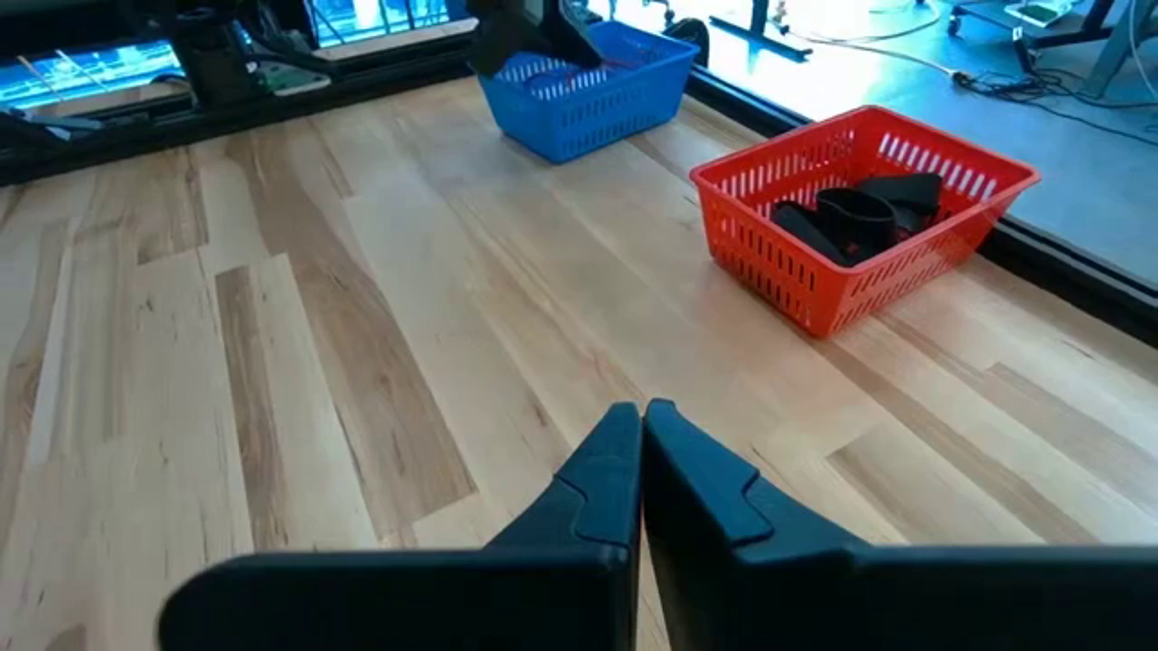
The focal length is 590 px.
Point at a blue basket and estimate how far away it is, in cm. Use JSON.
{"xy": [569, 109], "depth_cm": 41.7}
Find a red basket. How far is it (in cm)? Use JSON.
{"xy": [871, 143], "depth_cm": 37.1}
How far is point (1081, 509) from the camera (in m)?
0.23
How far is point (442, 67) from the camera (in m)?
0.59
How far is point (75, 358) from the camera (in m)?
0.32
